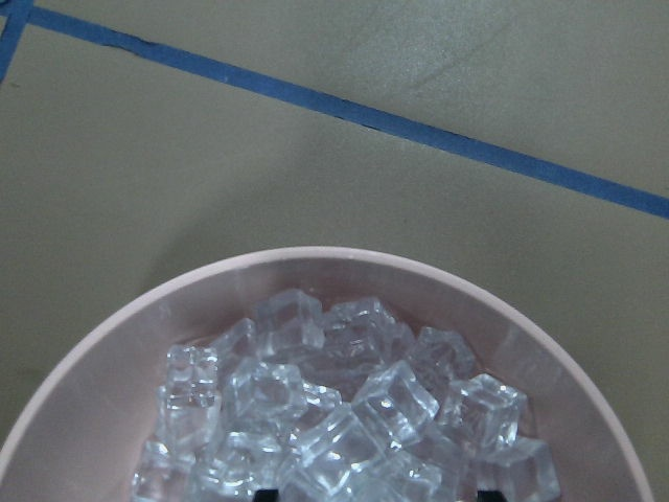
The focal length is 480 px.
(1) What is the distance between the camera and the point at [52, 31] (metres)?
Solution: 0.249
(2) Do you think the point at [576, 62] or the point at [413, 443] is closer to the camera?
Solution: point at [413, 443]
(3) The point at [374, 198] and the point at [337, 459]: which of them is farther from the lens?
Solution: point at [374, 198]
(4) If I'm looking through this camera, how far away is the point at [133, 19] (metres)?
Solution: 0.249
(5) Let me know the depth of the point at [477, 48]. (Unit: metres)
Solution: 0.249
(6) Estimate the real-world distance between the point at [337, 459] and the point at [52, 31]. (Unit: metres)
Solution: 0.250
